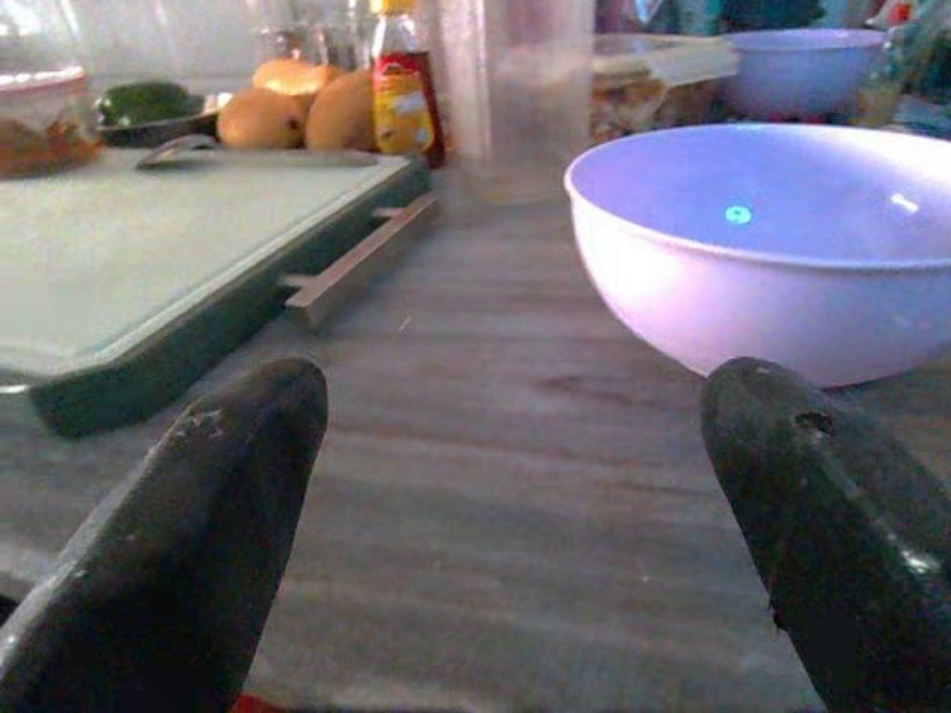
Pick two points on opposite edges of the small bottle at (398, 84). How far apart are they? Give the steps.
True size ≈ 4.2 cm
Endpoints: (373, 87), (432, 81)
Apparent size = √((432 - 373)² + (87 - 81)²) = 59 px
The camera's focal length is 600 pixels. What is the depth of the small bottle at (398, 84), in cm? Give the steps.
Depth = focal length × true size / apparent size = 600 × 4.2 / 59 = 42.7 cm
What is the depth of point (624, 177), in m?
0.230
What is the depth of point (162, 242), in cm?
29.0
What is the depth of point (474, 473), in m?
0.172
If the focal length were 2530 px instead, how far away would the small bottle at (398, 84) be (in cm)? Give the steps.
Depth = focal length × true size / apparent size = 2530 × 4.2 / 59 = 180.1 cm
